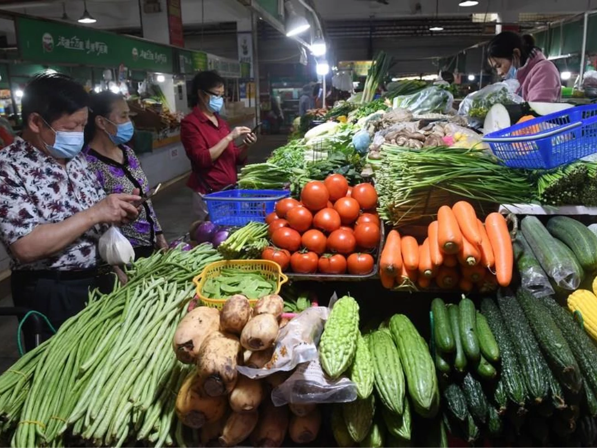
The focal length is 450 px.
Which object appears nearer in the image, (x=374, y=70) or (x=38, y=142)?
(x=38, y=142)

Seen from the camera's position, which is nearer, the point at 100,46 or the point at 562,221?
the point at 562,221

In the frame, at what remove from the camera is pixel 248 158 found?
14571 mm

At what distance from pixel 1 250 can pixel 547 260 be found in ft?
21.3

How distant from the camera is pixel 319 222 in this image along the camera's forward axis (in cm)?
242

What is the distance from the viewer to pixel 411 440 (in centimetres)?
188

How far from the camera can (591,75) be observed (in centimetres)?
949

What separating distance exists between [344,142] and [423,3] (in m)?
13.6

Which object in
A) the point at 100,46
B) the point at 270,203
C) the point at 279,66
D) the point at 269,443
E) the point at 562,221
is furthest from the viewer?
the point at 279,66

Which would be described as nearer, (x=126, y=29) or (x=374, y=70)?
(x=374, y=70)

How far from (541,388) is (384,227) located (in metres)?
1.26

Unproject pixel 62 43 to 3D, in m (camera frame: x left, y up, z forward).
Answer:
(3.17, 2.42, 6.05)

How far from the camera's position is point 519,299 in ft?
6.85

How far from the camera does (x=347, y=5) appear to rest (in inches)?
618

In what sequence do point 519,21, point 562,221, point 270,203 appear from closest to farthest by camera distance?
point 562,221 < point 270,203 < point 519,21

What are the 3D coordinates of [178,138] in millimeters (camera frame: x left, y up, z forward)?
(3206, 2289, 11994)

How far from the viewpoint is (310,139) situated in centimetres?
503

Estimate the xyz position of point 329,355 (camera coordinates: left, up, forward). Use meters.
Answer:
(-0.12, -0.50, 1.70)

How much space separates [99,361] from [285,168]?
2.06 meters

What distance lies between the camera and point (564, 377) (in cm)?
171

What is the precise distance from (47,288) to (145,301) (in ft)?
2.19

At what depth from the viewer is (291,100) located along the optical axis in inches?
933

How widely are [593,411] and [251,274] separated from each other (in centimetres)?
158
